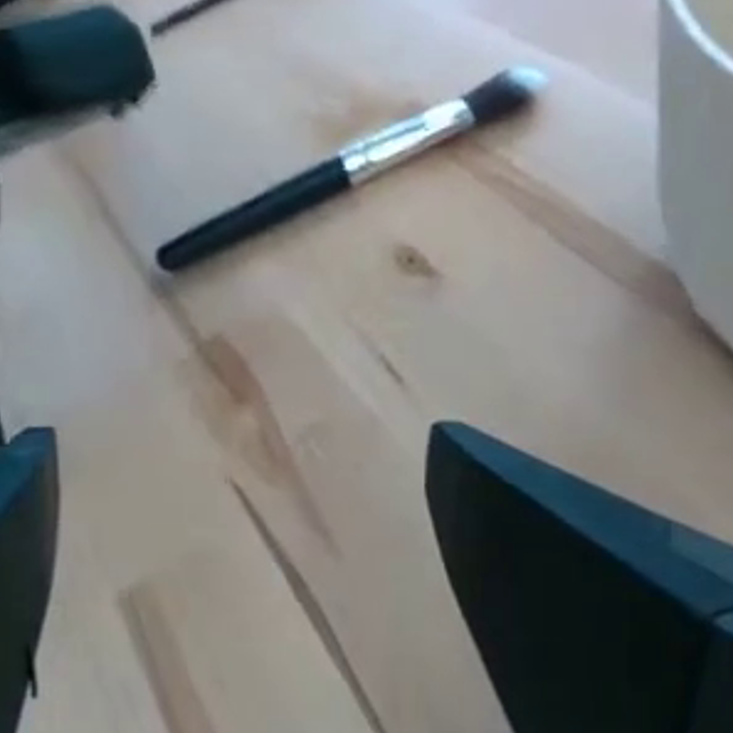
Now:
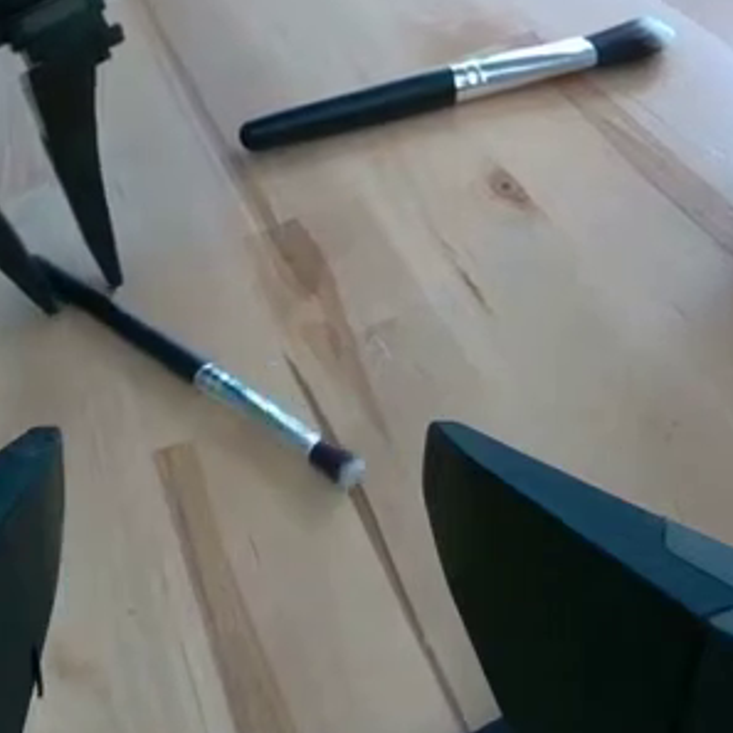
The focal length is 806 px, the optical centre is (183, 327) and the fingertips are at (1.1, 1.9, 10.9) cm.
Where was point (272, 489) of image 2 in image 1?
[230, 615]
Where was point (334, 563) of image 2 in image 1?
[297, 681]
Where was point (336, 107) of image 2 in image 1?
[244, 213]
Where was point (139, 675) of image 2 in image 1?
out of view
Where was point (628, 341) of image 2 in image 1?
[543, 392]
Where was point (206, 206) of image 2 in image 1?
[136, 336]
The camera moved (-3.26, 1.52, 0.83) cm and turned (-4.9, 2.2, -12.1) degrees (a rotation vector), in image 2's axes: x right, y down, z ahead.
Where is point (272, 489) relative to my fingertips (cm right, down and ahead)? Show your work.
Match in image 1: (230, 615)
Lens distortion: small
Corrected for the turn = (230, 615) rotated by (4.9, -2.2, 12.1) degrees = (146, 540)
Shift in x = 146 - 272 = -126 px
Pixels from centre = 146 - 183 = -37 px
Depth = (focal length * move right - pixels from centre * move ahead) / shift = (806 * (-3.26) - (-37) * 0.83) / (-126) = (-2627.56 - (-30.71)) / (-126) = -2596.85 / (-126) = 20.6 cm
Right of the camera = (x - centre x) * depth / focal length = (272 - 183) * 20.6 / 806 = 2.3 cm
Down from the camera = (y - centre y) * depth / focal length = (489 - 327) * 20.6 / 806 = 4.1 cm
From the fingertips = (right, down, depth) - fingertips = (2.3, 4.1, 20.6) - (1.1, 1.9, 10.9) = (1.2, 2.2, 9.7) cm
Between the fingers? no
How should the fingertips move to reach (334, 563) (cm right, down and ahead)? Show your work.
Match in image 1: (297, 681)
Lens distortion: small
Corrected for the turn = (297, 681) rotated by (4.9, -2.2, 12.1) degrees = (196, 613)
Shift in x = 196 - 334 = -138 px
Pixels from centre = 196 - 183 = 13 px
Depth = (focal length * move right - pixels from centre * move ahead) / shift = (806 * (-3.26) - 13 * 0.83) / (-138) = (-2627.56 - 10.79) / (-138) = -2638.35 / (-138) = 19.1 cm
Right of the camera = (x - centre x) * depth / focal length = (334 - 183) * 19.1 / 806 = 3.6 cm
Down from the camera = (y - centre y) * depth / focal length = (563 - 327) * 19.1 / 806 = 5.6 cm
From the fingertips = (right, down, depth) - fingertips = (3.6, 5.6, 19.1) - (1.1, 1.9, 10.9) = (2.5, 3.7, 8.2) cm
Between the fingers? no
